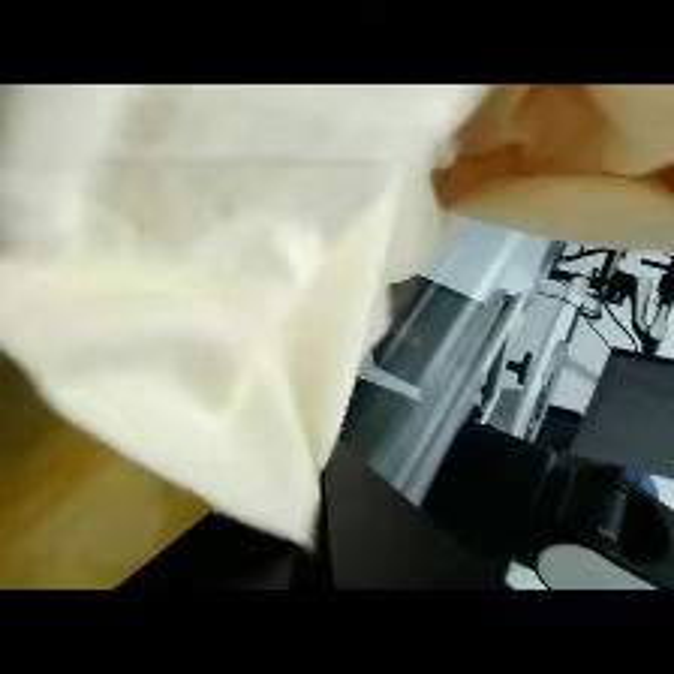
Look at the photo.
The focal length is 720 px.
The spot at pixel (579,470) — depth, in cm?
Answer:
approx. 52.7 cm
The spot at pixel (97,540) and the spot at pixel (401,332): which of them is farther from the lens?
Answer:
the spot at pixel (401,332)
Which lies at the greater depth: the spot at pixel (464,395) or the spot at pixel (648,464)?
Answer:
the spot at pixel (648,464)
